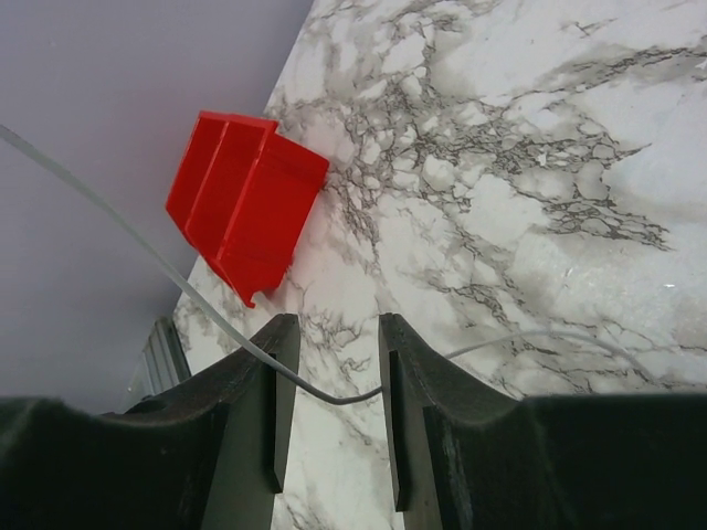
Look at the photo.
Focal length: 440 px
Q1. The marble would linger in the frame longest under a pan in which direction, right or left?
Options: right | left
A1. right

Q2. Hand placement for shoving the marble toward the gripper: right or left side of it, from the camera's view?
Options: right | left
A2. right

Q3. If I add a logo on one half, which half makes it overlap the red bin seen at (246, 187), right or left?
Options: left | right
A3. left

